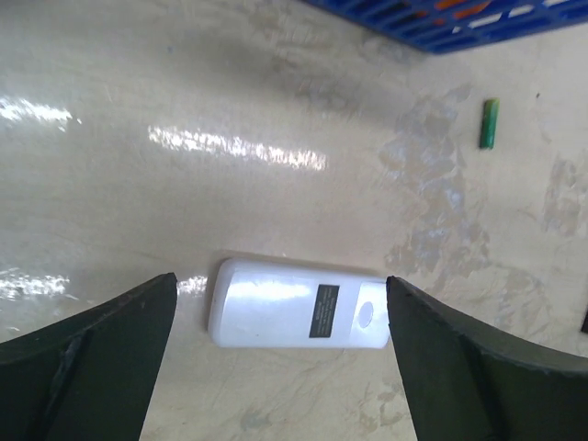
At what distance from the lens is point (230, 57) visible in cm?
21.4

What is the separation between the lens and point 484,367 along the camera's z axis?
0.232ft

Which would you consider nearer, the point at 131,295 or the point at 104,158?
the point at 131,295

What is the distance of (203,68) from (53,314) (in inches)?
6.23

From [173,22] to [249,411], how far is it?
248 millimetres

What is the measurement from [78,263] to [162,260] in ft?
0.14

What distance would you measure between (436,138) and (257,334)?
21.1 centimetres

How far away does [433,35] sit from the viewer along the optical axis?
244 millimetres

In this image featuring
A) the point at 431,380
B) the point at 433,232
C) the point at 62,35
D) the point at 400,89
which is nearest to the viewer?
the point at 431,380

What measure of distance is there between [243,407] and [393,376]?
133 millimetres

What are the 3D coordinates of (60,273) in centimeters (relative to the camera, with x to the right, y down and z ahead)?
(-12.6, 2.6, 18.6)

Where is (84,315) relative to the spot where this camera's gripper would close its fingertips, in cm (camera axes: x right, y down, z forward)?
(-5.1, 0.1, -5.2)

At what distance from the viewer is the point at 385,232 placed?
281mm

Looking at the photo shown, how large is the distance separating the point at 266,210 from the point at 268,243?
21 mm

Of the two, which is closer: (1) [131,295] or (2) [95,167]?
(1) [131,295]

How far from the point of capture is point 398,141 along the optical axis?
0.910 feet

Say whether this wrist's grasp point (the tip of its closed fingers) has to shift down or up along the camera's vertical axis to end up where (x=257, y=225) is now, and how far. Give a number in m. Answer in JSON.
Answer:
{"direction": "up", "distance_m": 0.023}

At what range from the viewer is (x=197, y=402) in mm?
228

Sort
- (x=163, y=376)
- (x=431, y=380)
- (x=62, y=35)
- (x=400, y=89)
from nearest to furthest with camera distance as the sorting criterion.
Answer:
1. (x=431, y=380)
2. (x=62, y=35)
3. (x=163, y=376)
4. (x=400, y=89)

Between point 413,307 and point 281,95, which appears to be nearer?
point 413,307

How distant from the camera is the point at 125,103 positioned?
0.19 m

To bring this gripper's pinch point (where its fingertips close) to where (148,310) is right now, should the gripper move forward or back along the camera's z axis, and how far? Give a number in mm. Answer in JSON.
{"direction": "back", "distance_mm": 29}

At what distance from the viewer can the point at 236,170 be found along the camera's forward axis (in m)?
0.22

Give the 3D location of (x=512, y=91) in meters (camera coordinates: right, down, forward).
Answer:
(0.199, -0.124, 0.332)

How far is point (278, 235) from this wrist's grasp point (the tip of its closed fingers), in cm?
9.4

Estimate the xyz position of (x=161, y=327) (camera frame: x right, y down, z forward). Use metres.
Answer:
(-0.051, 0.038, 0.130)

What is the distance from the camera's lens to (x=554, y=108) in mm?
364
